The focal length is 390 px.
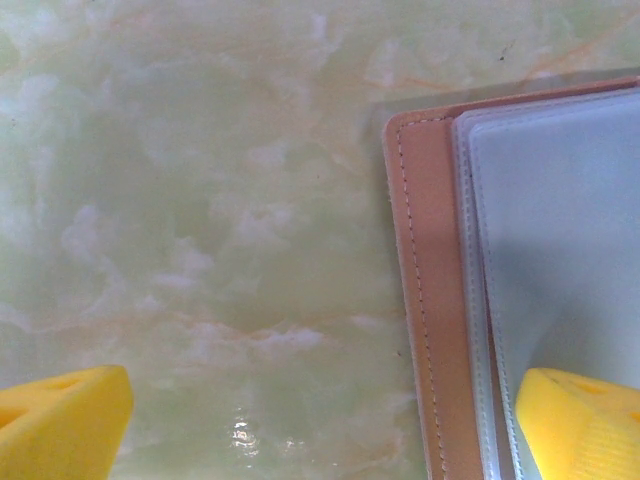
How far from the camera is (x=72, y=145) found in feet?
0.351

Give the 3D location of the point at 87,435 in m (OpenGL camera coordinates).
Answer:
(-0.047, -0.040, -0.079)

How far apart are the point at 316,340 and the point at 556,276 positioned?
0.061m

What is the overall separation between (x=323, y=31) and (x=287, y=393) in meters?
0.096

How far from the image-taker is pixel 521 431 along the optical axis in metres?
0.098

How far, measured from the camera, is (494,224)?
0.092 metres

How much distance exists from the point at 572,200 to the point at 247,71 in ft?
0.284

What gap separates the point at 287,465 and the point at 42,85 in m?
0.123

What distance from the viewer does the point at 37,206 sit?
10.8 centimetres

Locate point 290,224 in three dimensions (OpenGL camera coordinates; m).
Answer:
(-0.008, 0.004, -0.103)

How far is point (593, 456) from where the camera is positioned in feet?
0.219

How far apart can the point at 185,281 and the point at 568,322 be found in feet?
0.322

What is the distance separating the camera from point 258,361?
0.104m

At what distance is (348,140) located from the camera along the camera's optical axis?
0.102m

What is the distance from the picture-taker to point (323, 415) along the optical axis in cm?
10.3

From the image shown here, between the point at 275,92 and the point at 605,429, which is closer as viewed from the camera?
the point at 605,429

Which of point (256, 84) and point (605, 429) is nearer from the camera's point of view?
point (605, 429)

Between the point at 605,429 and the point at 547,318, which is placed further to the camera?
the point at 547,318

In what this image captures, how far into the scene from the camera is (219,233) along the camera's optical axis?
0.105 metres

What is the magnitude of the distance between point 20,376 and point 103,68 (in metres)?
0.088

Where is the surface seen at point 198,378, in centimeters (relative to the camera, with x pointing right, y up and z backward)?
(-3.3, -3.7, -10.5)
